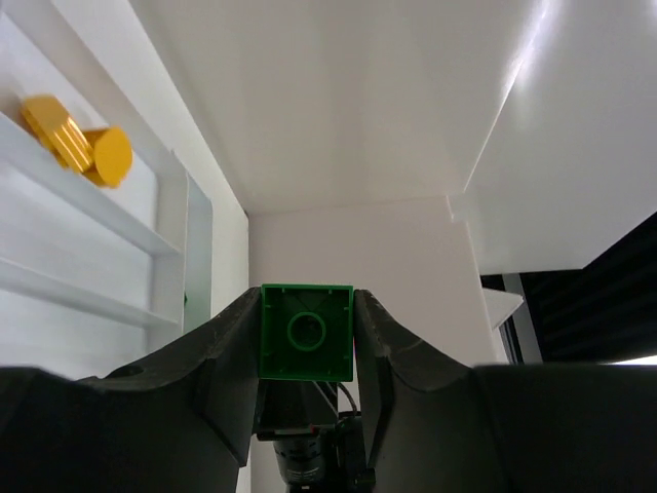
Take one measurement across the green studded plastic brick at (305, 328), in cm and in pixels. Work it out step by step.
Actual size ≈ 3.3 cm
Endpoints: (305, 285), (305, 379)
Size in the image = 379 - 285 = 94 px
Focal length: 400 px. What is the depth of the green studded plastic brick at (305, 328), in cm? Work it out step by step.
Distance = focal length * actual size / size in the image = 400 * 3.3 / 94 = 14.0 cm
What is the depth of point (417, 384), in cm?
6.2
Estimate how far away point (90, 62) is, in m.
0.319
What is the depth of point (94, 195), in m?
0.314
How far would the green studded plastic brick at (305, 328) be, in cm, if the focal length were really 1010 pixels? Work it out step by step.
Distance = focal length * actual size / size in the image = 1010 * 3.3 / 94 = 35.5 cm
